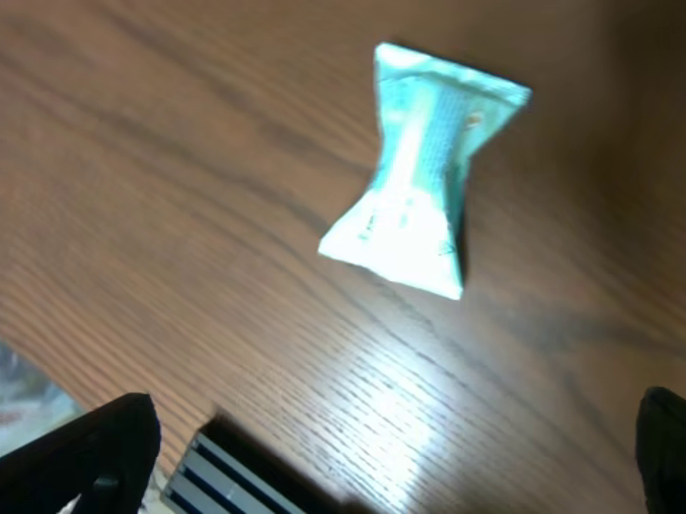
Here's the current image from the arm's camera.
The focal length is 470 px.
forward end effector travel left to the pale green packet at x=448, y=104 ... 7 inches
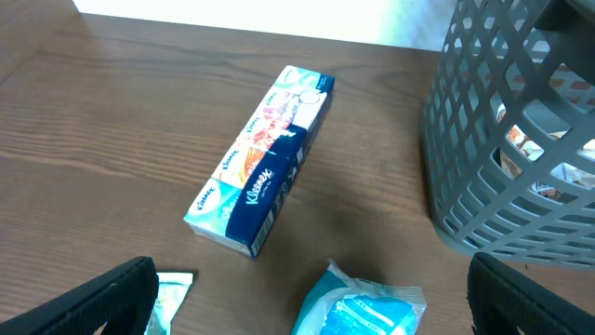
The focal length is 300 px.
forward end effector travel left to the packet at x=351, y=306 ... 4 inches
